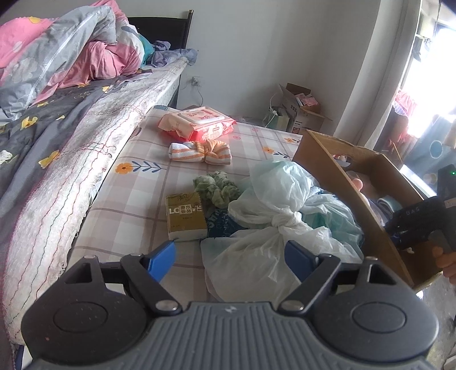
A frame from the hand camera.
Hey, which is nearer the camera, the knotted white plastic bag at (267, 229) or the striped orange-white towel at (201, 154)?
the knotted white plastic bag
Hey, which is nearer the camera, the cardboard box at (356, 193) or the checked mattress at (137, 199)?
the cardboard box
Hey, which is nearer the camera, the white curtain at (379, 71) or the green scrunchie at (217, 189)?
the green scrunchie
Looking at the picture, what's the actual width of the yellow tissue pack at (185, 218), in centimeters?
approx. 5.4 centimeters
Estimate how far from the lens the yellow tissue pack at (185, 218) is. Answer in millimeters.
approx. 293 millimeters
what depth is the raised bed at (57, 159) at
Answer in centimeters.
approx. 27.4 centimeters
